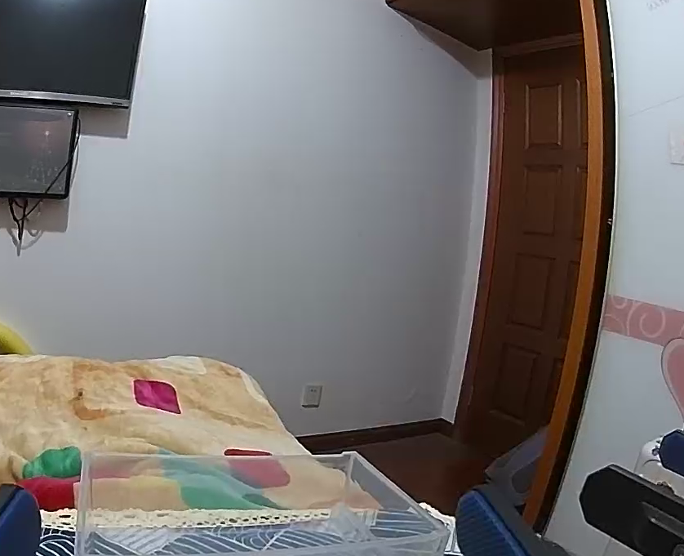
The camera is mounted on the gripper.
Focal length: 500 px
depth at the surface at x=335, y=519: 0.45 meters.
depth reading for the surface at x=416, y=475: 1.97 meters.
camera-to-surface at x=573, y=268 distance: 1.99 meters.
